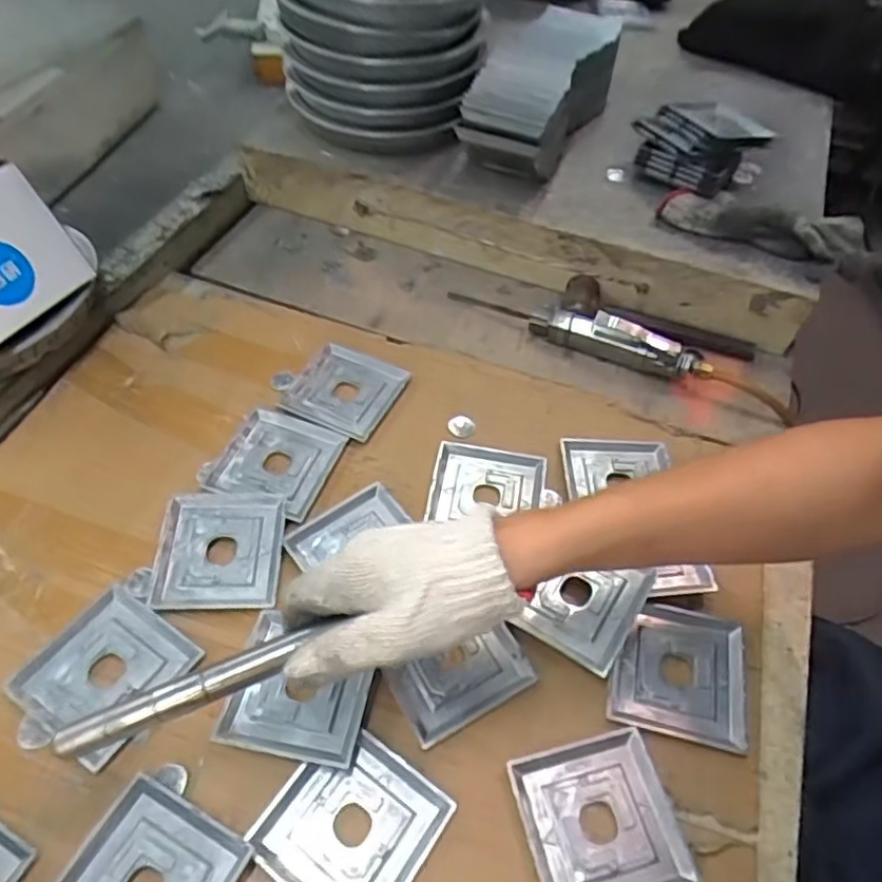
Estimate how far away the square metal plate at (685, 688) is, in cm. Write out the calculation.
Edges: (610, 676), (746, 713)
Real size ≈ 9.7 cm
Apparent size = sqrt((746 - 610)^2 + (713 - 676)^2) = 141 px
Focal length ≈ 660 px
Depth = focal length * real size / apparent size = 660 * 9.7 / 141 = 45.4 cm
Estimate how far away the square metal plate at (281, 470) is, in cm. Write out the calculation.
Edges: (206, 463), (313, 505)
Real size ≈ 9.5 cm
Apparent size = sqrt((313 - 206)^2 + (505 - 463)^2) = 115 px
Depth = focal length * real size / apparent size = 660 * 9.5 / 115 = 54.5 cm
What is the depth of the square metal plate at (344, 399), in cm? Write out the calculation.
Edges: (299, 373), (388, 411)
Real size ≈ 8.7 cm
Apparent size = sqrt((388 - 299)^2 + (411 - 373)^2) = 97 px
Depth = focal length * real size / apparent size = 660 * 8.7 / 97 = 59.2 cm
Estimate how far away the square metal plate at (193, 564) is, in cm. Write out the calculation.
Edges: (155, 551), (280, 551)
Real size ≈ 9.4 cm
Apparent size = 280 - 155 = 125 px
Depth = focal length * real size / apparent size = 660 * 9.4 / 125 = 49.6 cm
